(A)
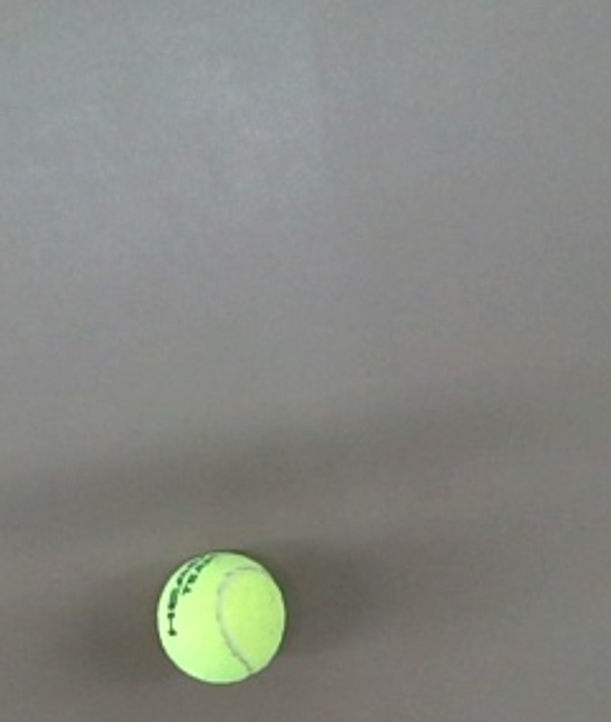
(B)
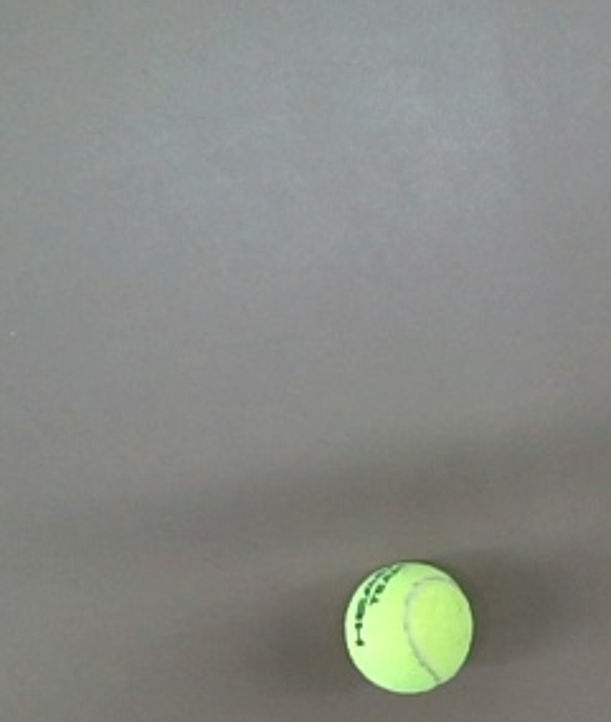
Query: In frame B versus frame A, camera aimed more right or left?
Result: left
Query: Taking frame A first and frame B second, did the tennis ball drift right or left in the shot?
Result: right
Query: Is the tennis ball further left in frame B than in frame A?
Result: no
